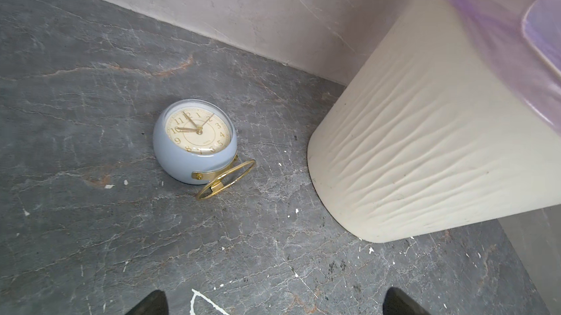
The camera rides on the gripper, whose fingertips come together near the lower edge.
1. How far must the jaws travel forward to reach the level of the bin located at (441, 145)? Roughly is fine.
~121 mm
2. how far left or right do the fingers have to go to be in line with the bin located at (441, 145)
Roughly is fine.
Right by 144 mm
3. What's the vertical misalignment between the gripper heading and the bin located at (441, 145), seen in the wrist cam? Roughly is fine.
Up by 25 mm
